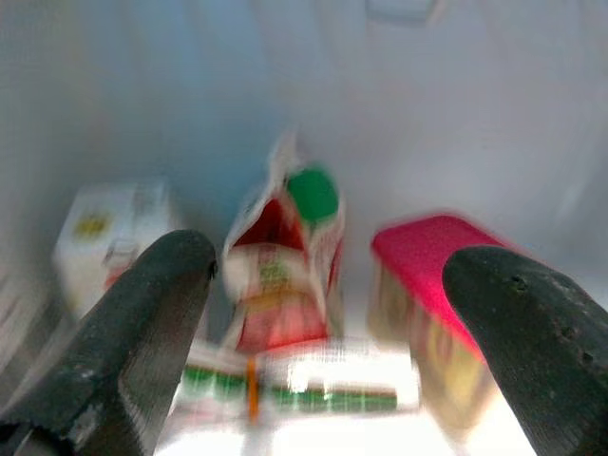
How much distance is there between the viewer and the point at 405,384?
17.4 cm

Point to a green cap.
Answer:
(313,196)

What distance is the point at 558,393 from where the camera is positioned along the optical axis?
0.211 feet

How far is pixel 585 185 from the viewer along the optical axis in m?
0.251

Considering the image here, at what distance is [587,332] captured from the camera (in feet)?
0.200

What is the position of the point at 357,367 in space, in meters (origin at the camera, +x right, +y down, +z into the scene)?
(0.024, 0.065, 0.176)

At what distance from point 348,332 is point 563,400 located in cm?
14.1

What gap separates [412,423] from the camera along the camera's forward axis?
0.561ft

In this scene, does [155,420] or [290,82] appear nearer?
[155,420]

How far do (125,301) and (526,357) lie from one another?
0.073 metres

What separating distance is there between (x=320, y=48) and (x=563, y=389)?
0.168 m

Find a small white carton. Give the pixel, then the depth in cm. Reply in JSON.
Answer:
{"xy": [109, 233], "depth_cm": 14.8}

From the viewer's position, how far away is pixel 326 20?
7.02 inches

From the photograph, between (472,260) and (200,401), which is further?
(200,401)

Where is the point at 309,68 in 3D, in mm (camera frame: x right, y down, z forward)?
(2, -76, 187)

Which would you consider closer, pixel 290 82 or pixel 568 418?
pixel 568 418

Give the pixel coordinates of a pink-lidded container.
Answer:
(436, 276)

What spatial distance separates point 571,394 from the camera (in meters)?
0.062

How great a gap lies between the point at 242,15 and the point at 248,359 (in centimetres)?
15.1

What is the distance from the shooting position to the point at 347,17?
0.179 meters
